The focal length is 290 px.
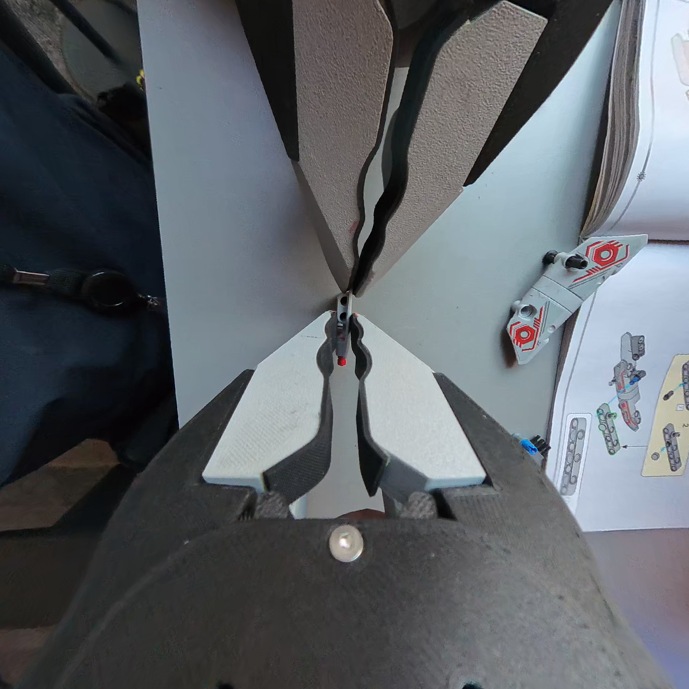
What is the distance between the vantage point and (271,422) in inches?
3.04

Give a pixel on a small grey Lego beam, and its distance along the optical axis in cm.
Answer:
(343, 309), 14.6 cm

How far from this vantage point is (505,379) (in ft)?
0.59

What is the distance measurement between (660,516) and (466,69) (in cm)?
30.3

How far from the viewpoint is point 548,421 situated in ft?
0.62

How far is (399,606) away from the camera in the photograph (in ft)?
0.14

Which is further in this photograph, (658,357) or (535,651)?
(658,357)

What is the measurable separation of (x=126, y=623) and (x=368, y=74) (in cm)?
12.2

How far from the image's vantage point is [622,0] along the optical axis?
0.15 m

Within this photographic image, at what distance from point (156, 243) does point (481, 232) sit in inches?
10.36

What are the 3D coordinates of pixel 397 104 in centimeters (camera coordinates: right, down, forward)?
(2.7, -12.4, 15.0)

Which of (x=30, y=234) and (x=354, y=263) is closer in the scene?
(x=354, y=263)

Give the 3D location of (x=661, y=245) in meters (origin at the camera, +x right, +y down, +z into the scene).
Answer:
(0.183, -0.057, 0.166)

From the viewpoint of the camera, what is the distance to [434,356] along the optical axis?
177 millimetres

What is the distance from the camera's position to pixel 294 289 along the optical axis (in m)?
0.17

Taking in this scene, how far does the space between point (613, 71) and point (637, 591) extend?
0.34 m

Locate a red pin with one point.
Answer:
(340, 361)

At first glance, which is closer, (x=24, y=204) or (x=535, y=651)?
(x=535, y=651)

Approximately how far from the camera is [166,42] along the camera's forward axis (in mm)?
140
